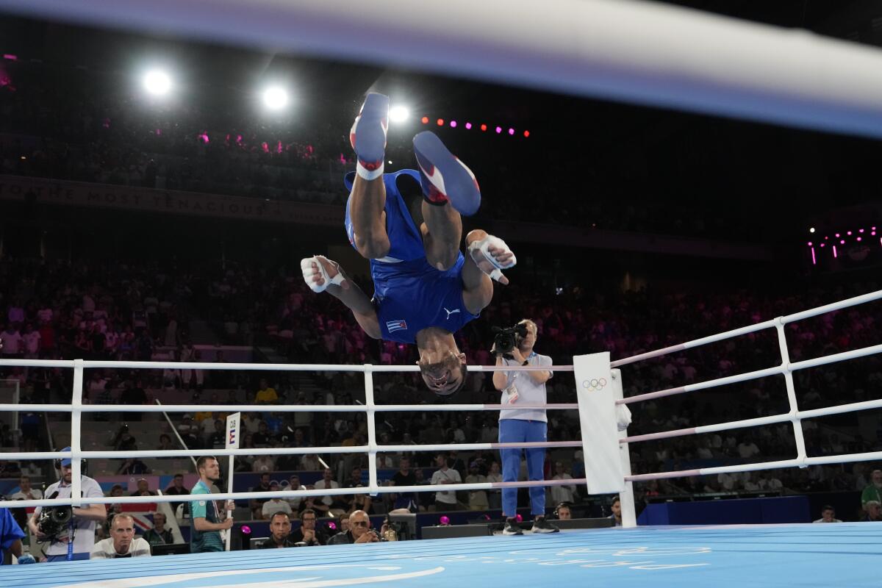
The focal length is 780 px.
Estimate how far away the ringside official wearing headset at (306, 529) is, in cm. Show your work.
Opposite edges: (308, 509), (308, 546)
True size ≈ 30.0 cm
Size in pixels = 546 - 509 = 37 px
Depth = focal length * true size / size in pixels = 780 * 30.0 / 37 = 632.4 cm
